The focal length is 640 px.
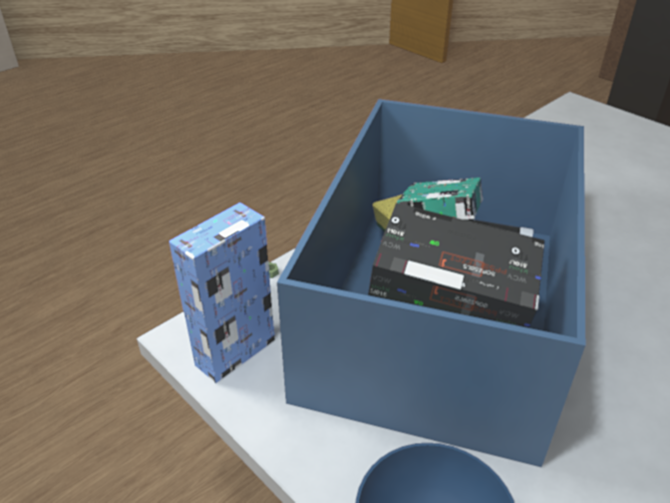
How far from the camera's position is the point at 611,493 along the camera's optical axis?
592 mm

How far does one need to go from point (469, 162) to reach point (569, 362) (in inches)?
15.61

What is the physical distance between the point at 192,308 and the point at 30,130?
2.125 m

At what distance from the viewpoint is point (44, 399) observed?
144.5 cm

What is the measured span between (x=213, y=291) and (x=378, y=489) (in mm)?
238

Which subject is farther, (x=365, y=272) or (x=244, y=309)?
(x=365, y=272)

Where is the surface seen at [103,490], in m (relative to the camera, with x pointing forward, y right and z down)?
(1.271, -0.461, 0.475)

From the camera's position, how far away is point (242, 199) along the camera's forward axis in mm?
2070

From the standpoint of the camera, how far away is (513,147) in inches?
32.53

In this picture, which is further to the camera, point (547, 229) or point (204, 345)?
point (547, 229)

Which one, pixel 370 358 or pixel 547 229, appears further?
pixel 547 229

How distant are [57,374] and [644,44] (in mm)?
1507

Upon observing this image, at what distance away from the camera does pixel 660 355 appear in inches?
28.48

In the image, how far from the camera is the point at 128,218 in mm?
1988

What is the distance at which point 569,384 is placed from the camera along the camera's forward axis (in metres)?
0.537

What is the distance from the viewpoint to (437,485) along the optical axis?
23.01 inches

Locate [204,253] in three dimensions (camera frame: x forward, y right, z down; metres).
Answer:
(0.589, -0.120, 0.002)
